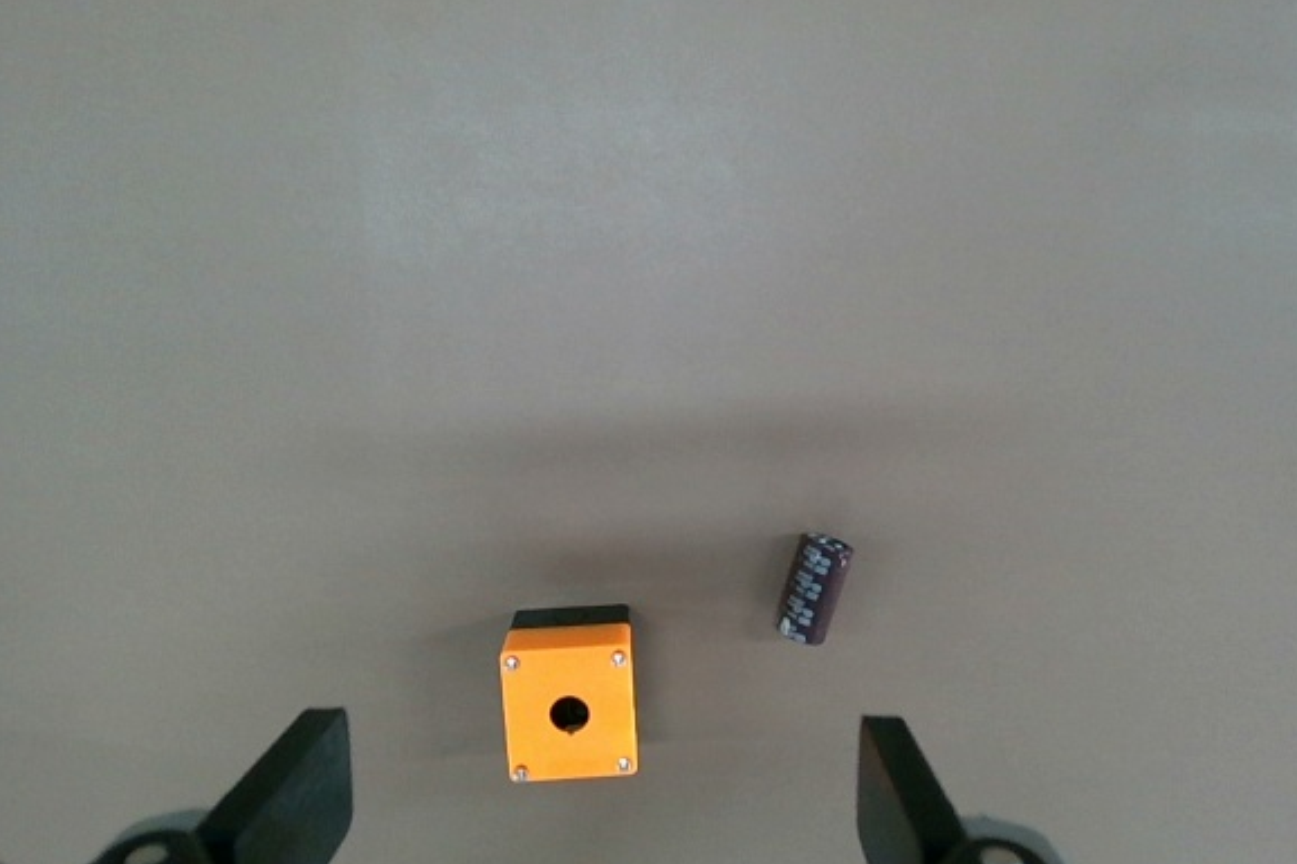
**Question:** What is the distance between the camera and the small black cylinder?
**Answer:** 20.2 inches

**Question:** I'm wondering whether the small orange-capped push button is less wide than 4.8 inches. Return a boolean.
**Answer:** True

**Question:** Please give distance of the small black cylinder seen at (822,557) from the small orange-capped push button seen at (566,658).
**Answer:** 6.2 inches

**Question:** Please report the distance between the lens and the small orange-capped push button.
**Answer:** 18.8 inches

